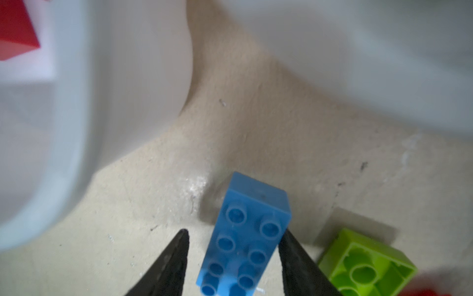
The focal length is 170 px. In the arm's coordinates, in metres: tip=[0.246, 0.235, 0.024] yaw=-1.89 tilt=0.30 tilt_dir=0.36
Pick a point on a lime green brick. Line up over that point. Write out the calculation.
Lime green brick: pixel (365, 267)
Where the gripper would land: (232, 240)
Gap right in the picture ≈ 0.070 m
Gap up in the picture ≈ -0.007 m
Picture right, in the arm's axes = (cos(yaw), sin(yaw)) = (cos(-1.89), sin(-1.89)) = (-0.314, -0.949)
Picture up, in the arm's axes = (-sin(yaw), cos(yaw)) = (0.949, -0.314)
Move = gap right × picture right + gap up × picture up = 0.070 × (-0.314, -0.949) + (-0.007) × (0.949, -0.314) = (-0.029, -0.064) m
Goal = tip + move = (0.246, 0.235) + (-0.029, -0.064) = (0.217, 0.171) m
Length of the move = √((-0.029)² + (-0.064)²) = 0.070 m
Lined up to begin with (within 0.02 m)? 0.070 ≥ 0.02, so no
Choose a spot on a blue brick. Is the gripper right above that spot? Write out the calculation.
Blue brick: pixel (253, 219)
Where the gripper would land: (232, 240)
Gap right in the picture ≈ 0.012 m
Gap up in the picture ≈ 0.021 m
Picture right, in the arm's axes = (cos(yaw), sin(yaw)) = (cos(-1.89), sin(-1.89)) = (-0.314, -0.949)
Picture up, in the arm's axes = (-sin(yaw), cos(yaw)) = (0.949, -0.314)
Move = gap right × picture right + gap up × picture up = 0.012 × (-0.314, -0.949) + 0.021 × (0.949, -0.314) = (0.016, -0.018) m
Goal = tip + move = (0.246, 0.235) + (0.016, -0.018) = (0.262, 0.217) m
Length of the move = √(0.016² + (-0.018)²) = 0.024 m
Lined up (within 0.02 m)? 0.024 ≥ 0.02, so no
